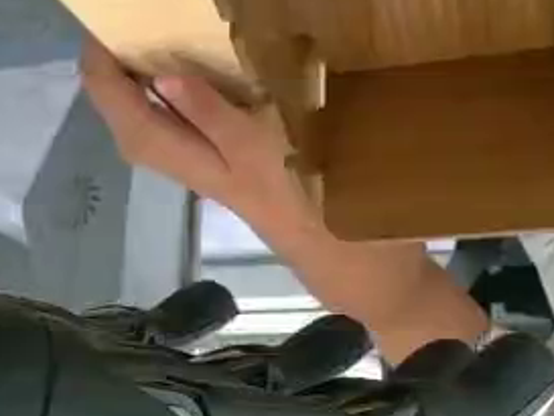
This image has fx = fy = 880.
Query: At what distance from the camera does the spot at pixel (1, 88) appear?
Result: In camera coordinates, the spot at pixel (1, 88) has a depth of 215.5 centimetres.
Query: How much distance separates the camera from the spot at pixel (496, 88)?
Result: From where the picture was taken, the spot at pixel (496, 88) is about 28.3 centimetres away.
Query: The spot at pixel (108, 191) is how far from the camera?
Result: From the viewpoint of this photo, the spot at pixel (108, 191) is 143.0 centimetres away.
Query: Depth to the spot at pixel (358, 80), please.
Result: The estimated depth of the spot at pixel (358, 80) from the camera is 29.9 centimetres.
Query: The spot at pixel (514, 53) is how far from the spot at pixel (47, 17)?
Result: Between the spot at pixel (47, 17) and the spot at pixel (514, 53), the distance is 169.8 centimetres.
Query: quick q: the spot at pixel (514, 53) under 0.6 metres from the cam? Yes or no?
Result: yes
